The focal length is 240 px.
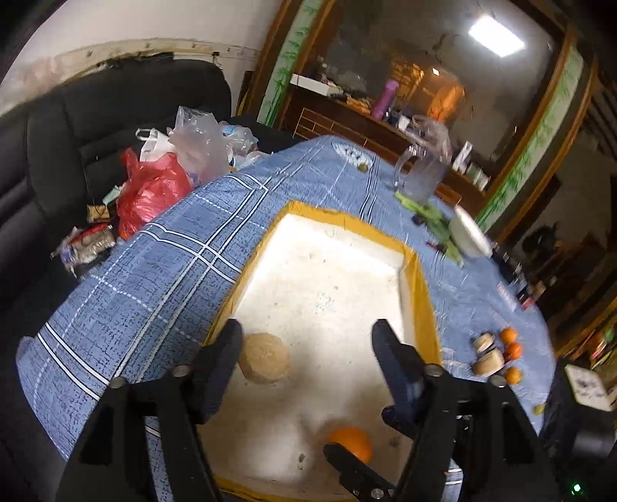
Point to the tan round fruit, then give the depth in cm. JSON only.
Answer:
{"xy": [265, 356], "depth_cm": 15.3}

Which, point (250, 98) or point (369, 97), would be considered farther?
point (250, 98)

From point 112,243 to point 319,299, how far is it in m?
0.605

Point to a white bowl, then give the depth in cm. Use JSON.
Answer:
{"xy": [468, 238], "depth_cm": 43.3}

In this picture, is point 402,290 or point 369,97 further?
point 369,97

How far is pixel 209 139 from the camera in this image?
1.779ft

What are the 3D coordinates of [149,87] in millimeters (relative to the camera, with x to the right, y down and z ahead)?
(-594, -645, 560)

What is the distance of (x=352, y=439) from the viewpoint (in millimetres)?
130

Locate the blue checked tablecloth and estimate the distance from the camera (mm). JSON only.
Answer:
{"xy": [154, 270], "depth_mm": 179}

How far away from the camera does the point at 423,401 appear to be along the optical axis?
6.4 centimetres

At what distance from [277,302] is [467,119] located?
1.385 metres

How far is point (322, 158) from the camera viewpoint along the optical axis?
49.8 centimetres

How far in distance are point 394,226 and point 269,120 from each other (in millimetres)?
1329

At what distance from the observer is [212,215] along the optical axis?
0.257 meters

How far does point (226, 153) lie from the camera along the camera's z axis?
2.143 ft

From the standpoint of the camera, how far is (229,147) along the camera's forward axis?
808 mm

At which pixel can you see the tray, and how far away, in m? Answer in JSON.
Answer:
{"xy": [349, 270], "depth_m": 0.290}

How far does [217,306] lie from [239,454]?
124mm

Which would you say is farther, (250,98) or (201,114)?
(250,98)

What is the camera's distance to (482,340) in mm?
274

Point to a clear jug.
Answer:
[422,170]

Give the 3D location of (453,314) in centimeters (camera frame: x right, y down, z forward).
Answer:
(22.5, 8.4, 30.9)
